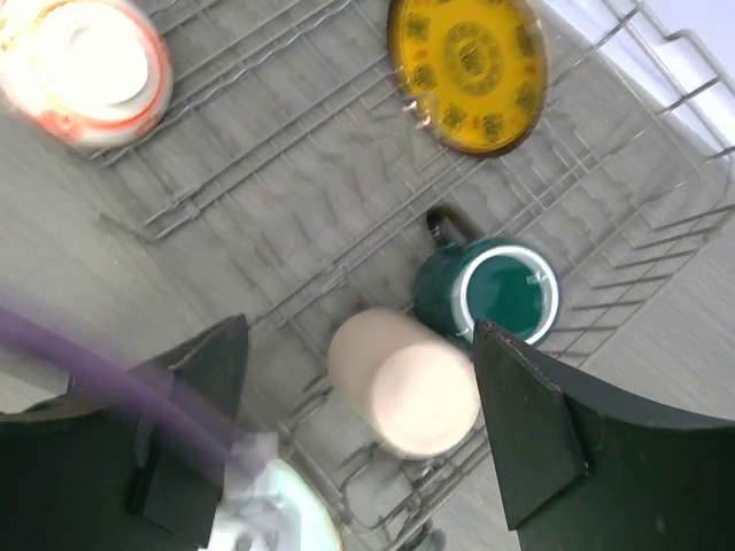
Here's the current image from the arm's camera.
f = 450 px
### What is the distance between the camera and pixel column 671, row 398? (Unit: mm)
404 mm.

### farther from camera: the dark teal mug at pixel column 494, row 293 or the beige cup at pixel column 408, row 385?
The dark teal mug.

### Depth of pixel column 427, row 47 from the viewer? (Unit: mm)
363 mm.

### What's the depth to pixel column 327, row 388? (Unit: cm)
36.3 cm.

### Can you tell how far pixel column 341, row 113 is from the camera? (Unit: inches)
15.6 in.

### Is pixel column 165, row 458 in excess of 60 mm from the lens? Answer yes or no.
Yes.

